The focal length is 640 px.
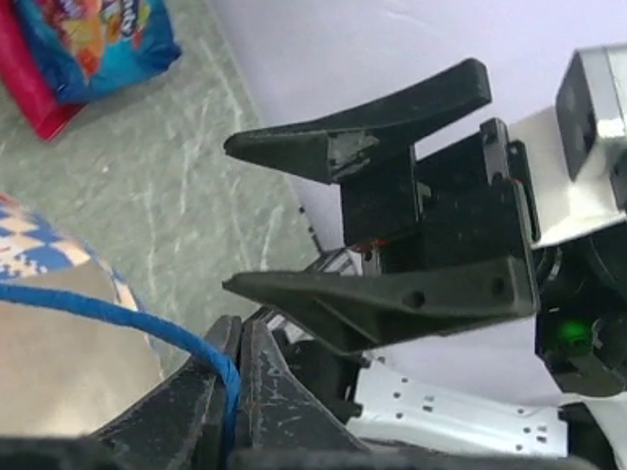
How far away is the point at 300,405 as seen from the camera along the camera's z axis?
92mm

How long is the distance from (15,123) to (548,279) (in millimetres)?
441

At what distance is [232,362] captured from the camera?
0.110 m

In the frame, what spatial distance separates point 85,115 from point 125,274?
0.510 feet

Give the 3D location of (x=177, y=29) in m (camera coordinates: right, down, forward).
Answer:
(-0.156, -0.234, 0.723)

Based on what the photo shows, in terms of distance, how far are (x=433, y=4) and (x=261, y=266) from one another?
0.347 meters

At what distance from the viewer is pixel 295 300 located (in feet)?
0.916

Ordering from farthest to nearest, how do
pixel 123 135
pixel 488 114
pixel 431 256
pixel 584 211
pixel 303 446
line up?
pixel 488 114
pixel 123 135
pixel 431 256
pixel 584 211
pixel 303 446

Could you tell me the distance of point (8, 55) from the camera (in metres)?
0.504

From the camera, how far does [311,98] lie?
2.678 ft

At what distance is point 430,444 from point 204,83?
1.519ft

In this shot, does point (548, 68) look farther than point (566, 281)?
Yes

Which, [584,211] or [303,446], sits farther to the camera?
[584,211]

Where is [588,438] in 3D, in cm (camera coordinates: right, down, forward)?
(23.4, 17.3, 54.7)

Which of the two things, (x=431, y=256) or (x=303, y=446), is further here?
(x=431, y=256)

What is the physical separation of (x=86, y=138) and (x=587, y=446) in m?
0.523

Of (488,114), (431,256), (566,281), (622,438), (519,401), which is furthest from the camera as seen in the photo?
(519,401)

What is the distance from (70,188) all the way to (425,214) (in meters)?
0.374

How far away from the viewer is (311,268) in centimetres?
83.6

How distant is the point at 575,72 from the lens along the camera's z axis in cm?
25.8

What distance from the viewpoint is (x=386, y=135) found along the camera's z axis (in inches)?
11.84

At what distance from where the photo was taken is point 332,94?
80.0 centimetres

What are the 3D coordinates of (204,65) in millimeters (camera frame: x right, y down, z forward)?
(-128, -198, 744)
